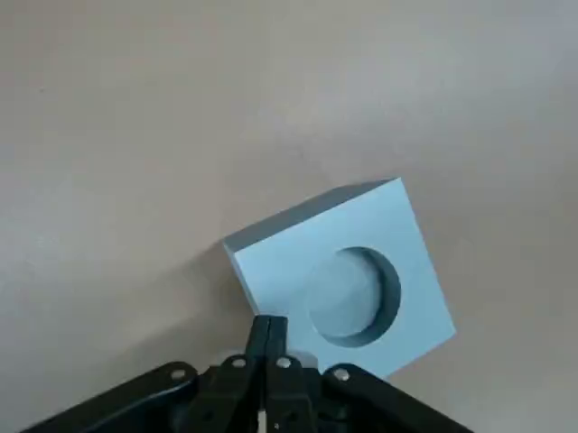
**Question:** Give the depth of the spot at pixel 521,317 relative to the camera.
**Answer:** approximately 0.284 meters

**Question:** What is the Euclidean distance between the spot at pixel 124,238 and the spot at pixel 160,147?
**Answer:** approximately 0.060 meters

**Question:** I'm trying to tell which is farther from the camera, the spot at pixel 160,147 or the spot at pixel 409,119.
**Answer:** the spot at pixel 409,119

**Question:** Let me check the distance from the spot at pixel 284,105 to the spot at pixel 521,317.
**Answer:** approximately 0.253 meters

